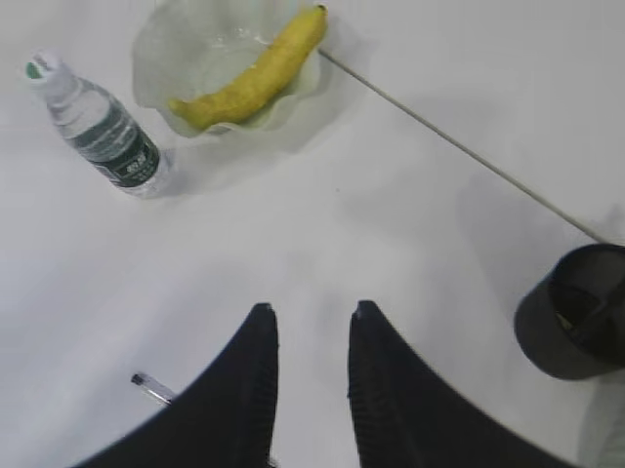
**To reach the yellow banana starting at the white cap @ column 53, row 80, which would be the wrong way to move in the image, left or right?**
left

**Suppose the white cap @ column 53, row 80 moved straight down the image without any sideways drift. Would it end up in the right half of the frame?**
no

